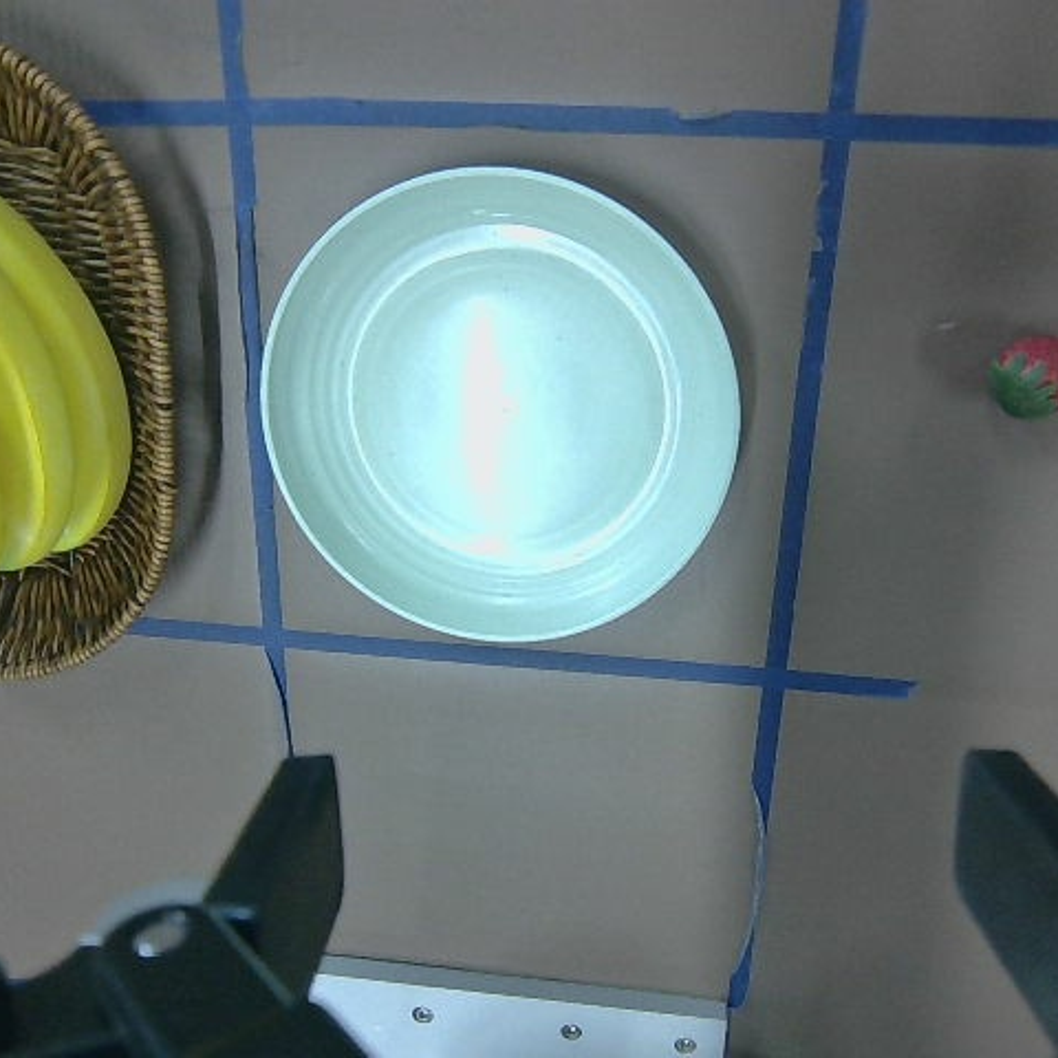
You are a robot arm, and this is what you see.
Input: True or false: the red strawberry at (1037,373) is not smaller than the plate at (503,413) in real life?
Output: false
Input: Drag the red strawberry at (1037,373) horizontally toward the nearest side edge of the frame. Which of its sides is at the back, right or left?
Output: left
